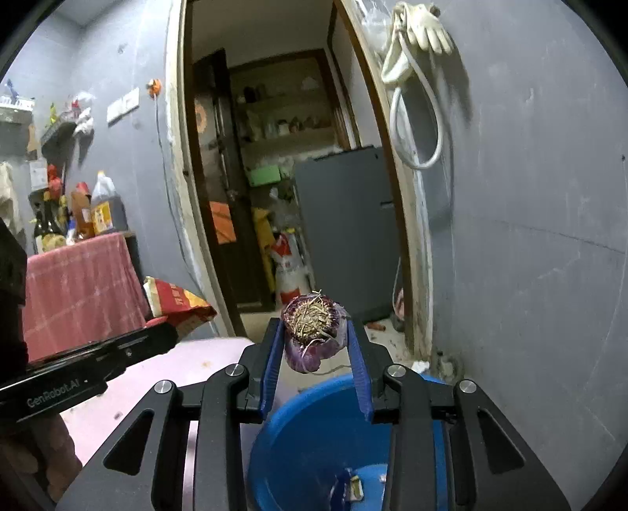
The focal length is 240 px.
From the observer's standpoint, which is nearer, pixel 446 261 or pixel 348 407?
pixel 348 407

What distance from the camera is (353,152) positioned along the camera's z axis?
3.338 feet

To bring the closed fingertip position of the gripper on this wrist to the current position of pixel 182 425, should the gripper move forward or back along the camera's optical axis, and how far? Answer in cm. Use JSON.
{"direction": "back", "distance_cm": 6.9}

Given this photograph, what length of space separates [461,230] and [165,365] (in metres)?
0.814

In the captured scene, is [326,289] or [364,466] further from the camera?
[326,289]

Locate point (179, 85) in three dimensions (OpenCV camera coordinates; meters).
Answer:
(-0.477, -0.637, 0.601)

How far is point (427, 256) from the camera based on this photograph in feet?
2.421

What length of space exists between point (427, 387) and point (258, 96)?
2.277 m

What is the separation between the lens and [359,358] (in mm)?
91

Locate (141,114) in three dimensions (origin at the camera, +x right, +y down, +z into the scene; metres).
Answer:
(-0.612, -0.529, 0.587)

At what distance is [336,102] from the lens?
166.8 centimetres

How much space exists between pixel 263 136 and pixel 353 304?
153.2cm

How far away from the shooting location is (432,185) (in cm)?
67.7

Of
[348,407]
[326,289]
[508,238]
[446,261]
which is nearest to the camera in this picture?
[348,407]

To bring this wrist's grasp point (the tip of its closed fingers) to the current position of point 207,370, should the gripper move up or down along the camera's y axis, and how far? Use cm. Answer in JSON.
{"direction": "down", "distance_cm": 10.3}

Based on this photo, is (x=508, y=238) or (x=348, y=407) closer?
(x=348, y=407)

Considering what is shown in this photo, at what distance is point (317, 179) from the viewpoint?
1026 millimetres

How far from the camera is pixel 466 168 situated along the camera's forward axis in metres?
0.541

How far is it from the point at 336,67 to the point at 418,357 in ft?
6.886

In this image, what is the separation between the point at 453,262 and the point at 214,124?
162.2 centimetres

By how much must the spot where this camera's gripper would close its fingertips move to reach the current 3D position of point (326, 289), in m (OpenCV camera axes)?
(0.071, 0.097, 1.023)

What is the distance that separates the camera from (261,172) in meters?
1.744

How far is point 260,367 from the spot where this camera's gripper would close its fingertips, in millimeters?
52

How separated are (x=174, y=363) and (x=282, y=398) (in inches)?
6.78

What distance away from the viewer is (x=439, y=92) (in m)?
0.516

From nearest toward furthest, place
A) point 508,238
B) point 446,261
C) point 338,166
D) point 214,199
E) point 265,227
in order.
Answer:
point 508,238 < point 446,261 < point 338,166 < point 214,199 < point 265,227

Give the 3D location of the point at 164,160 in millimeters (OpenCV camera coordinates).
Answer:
(-489, -334, 643)
